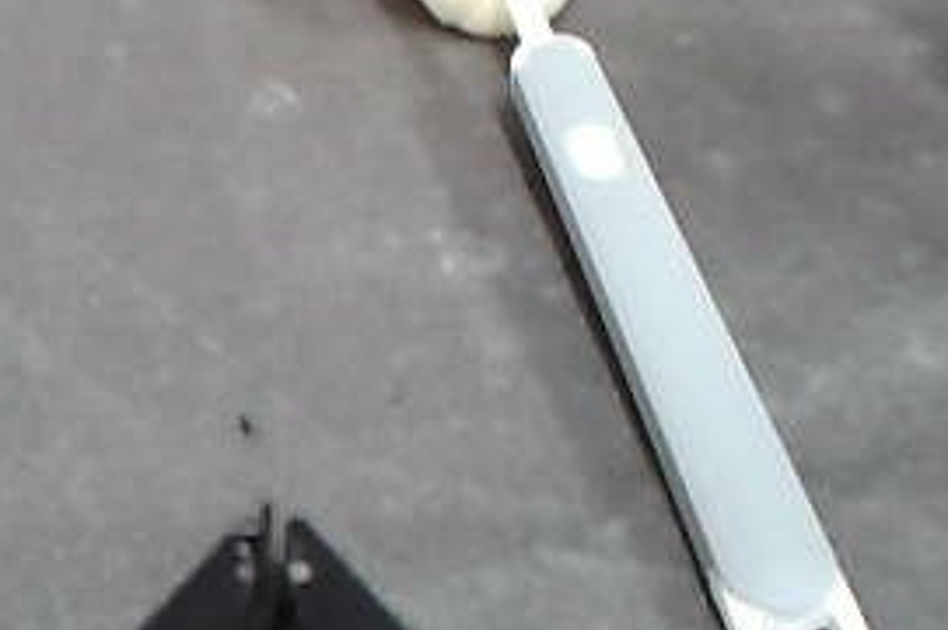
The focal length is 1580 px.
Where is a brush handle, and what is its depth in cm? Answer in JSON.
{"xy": [753, 530], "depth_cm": 24.8}
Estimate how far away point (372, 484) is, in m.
0.272
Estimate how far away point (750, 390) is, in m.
0.271
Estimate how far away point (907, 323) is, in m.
0.308
